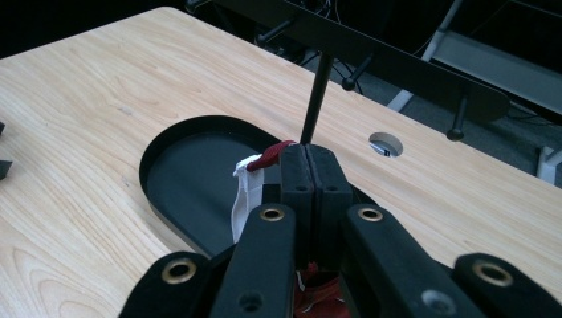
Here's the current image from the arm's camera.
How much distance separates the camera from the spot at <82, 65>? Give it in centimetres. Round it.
46 centimetres.
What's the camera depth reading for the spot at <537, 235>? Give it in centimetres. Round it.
34 centimetres.
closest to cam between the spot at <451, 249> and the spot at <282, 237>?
The spot at <282, 237>.
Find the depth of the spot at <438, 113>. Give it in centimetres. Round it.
155 centimetres.
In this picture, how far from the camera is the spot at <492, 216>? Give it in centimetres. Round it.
35 centimetres.
